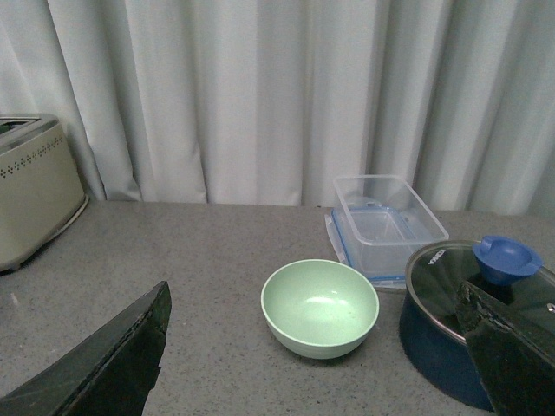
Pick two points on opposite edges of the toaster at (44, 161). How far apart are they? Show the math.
Physical size ≈ 22.0 cm
Endpoints: (44, 114), (44, 243)
Size in pixels = 243 − 114 = 129 px
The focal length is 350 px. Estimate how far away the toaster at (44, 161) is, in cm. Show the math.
Depth = focal length × physical size ÷ size in pixels = 350 × 22.0 ÷ 129 = 59.7 cm
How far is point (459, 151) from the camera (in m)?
0.624
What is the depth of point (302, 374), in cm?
37.1
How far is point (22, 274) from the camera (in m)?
0.520
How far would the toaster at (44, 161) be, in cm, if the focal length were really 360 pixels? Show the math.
Depth = focal length × physical size ÷ size in pixels = 360 × 22.0 ÷ 129 = 61.4 cm
